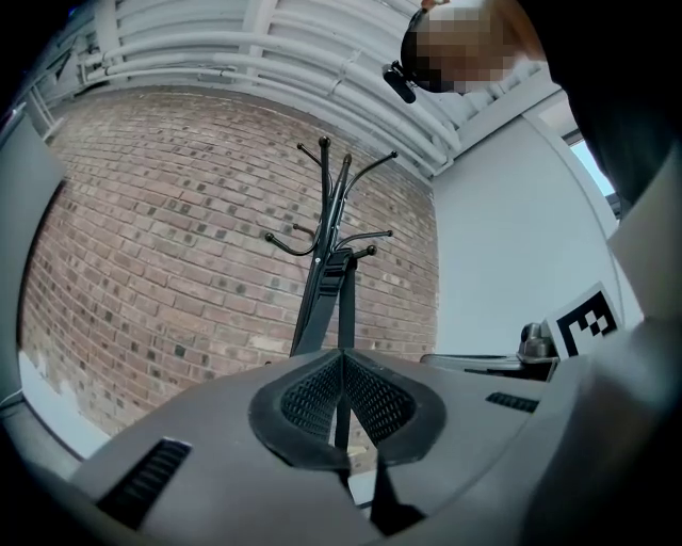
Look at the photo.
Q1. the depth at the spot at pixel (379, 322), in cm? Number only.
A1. 77.7

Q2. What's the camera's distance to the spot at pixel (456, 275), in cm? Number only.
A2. 97.5

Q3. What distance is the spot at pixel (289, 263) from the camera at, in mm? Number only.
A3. 646

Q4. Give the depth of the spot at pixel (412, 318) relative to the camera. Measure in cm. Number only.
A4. 88.0

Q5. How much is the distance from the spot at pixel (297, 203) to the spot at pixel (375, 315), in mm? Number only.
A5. 664

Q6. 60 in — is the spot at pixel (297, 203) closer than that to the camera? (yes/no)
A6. Yes

